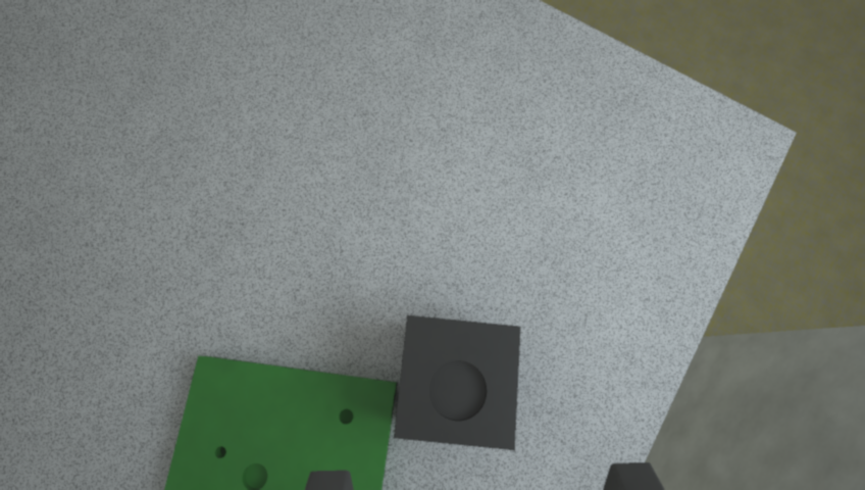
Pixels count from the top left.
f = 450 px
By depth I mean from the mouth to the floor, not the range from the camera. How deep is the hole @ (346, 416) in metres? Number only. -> 0.010
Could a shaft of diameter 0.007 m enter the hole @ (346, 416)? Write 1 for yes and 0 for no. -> 1
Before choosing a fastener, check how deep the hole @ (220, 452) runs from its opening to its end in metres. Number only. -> 0.009
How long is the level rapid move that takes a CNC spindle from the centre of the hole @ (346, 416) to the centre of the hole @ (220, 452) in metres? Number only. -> 0.101
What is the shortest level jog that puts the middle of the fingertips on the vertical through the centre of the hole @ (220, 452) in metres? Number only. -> 0.180
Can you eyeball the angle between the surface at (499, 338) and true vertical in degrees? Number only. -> 90
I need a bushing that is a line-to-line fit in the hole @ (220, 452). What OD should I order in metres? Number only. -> 0.009
